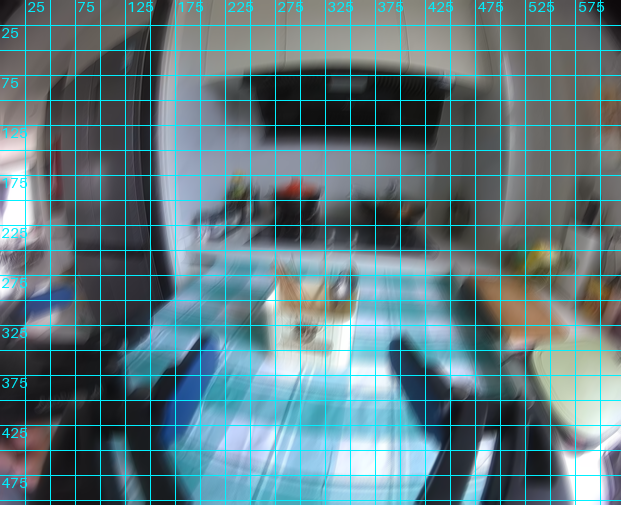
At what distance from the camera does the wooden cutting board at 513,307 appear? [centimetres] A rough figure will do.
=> ~49 centimeters
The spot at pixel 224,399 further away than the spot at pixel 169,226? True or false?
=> false
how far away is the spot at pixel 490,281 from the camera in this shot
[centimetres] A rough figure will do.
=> ~62 centimeters
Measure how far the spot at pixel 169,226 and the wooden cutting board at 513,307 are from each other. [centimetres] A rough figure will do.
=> ~115 centimeters
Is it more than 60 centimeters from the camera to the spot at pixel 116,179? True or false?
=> true
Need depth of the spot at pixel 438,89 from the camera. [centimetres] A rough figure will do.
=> ~81 centimeters
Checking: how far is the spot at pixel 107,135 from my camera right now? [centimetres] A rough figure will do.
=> ~79 centimeters
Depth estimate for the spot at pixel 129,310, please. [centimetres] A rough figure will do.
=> ~109 centimeters
